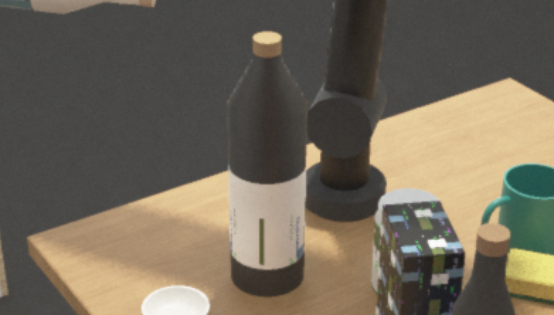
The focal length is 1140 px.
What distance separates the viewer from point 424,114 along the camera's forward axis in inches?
67.78

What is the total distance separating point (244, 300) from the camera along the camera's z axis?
1.331m

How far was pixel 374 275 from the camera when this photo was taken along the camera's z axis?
52.18 inches

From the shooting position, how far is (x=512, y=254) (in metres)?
1.359

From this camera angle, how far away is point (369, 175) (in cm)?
148.5

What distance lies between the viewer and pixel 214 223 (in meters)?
1.468

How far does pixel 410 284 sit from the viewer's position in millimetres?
1134

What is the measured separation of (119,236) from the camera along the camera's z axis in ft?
4.733
